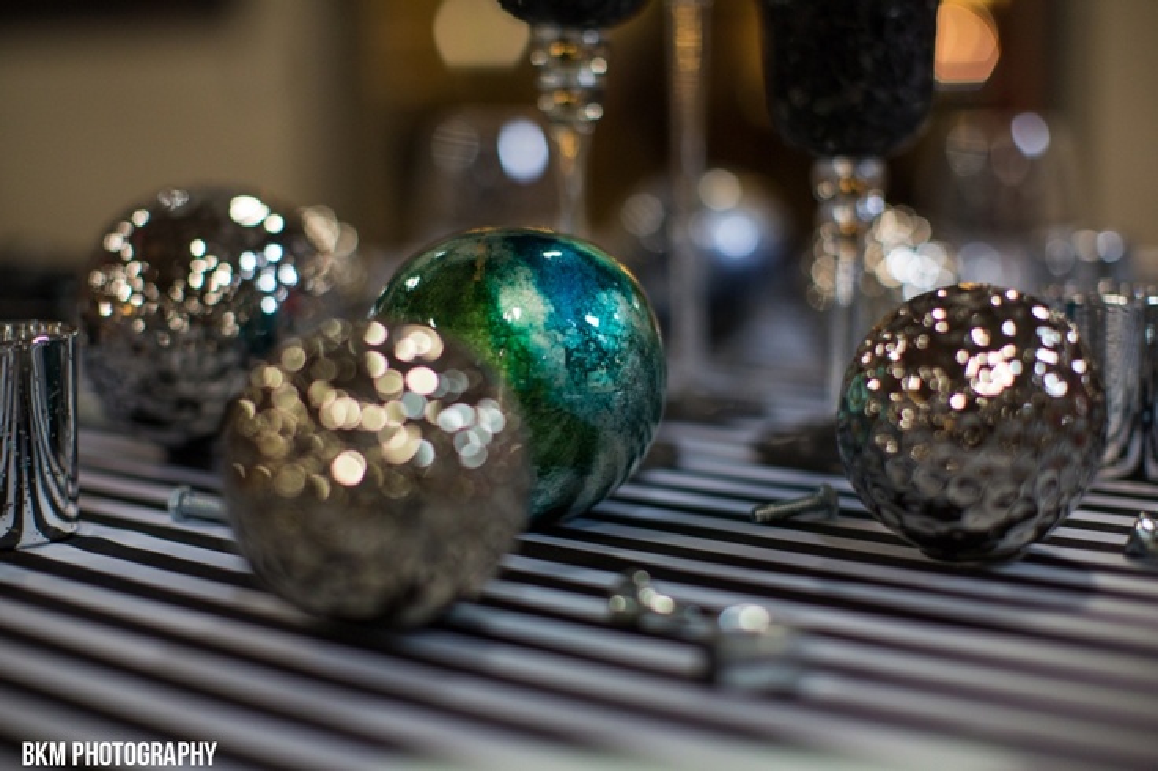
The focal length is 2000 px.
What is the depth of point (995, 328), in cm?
67.2
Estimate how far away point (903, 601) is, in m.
0.65
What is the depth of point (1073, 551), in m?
0.69
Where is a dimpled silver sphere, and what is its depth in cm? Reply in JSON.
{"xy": [375, 472], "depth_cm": 60.0}
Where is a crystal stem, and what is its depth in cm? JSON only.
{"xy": [847, 250], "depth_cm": 86.4}
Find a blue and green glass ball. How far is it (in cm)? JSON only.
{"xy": [548, 348], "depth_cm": 70.5}
